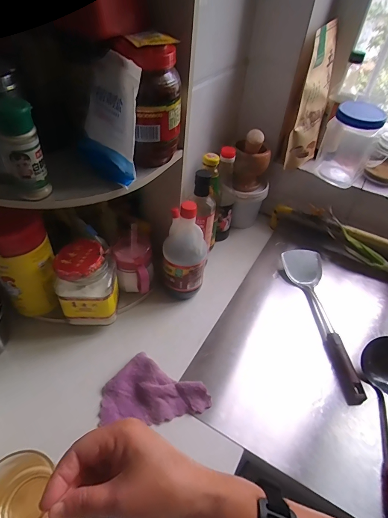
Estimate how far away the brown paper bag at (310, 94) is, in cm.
75.0
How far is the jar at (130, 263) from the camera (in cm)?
65.9
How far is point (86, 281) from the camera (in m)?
0.550
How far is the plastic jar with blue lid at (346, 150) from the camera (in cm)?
76.2
